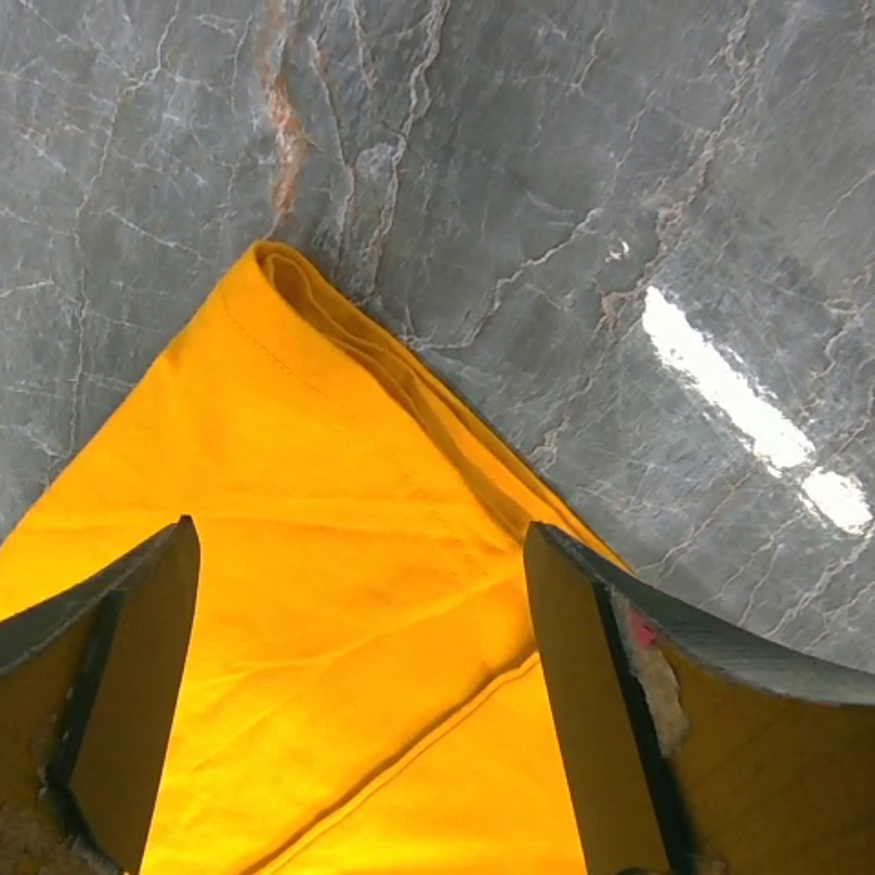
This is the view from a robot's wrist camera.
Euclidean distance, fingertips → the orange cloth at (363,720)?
4.2 inches.
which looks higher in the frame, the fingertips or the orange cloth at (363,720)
The fingertips.
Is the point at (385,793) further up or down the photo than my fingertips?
Down.
